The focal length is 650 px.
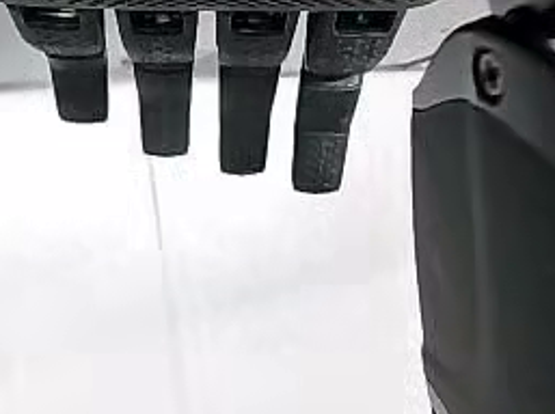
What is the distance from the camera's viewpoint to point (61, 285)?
577mm

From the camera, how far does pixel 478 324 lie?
77 mm

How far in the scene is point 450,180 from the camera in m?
0.07

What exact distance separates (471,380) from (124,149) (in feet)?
1.91

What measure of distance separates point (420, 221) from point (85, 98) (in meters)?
0.09

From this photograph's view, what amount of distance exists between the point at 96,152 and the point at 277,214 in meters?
0.21

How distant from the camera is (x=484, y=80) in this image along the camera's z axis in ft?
0.22

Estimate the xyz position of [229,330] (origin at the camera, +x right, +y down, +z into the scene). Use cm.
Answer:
(-4.8, 12.6, 67.0)

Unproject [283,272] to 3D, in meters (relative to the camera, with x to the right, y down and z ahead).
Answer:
(0.007, 0.071, 0.719)

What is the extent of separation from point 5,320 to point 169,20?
485 millimetres

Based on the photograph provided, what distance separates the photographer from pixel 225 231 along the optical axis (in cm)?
68.3

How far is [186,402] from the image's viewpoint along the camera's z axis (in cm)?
63.5

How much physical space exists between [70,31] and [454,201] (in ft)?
0.27

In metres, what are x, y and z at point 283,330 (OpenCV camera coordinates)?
(0.007, 0.132, 0.708)

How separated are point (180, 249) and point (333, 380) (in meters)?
0.23

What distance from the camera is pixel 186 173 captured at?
66.8cm

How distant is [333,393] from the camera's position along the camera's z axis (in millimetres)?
733

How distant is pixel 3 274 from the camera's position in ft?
1.80
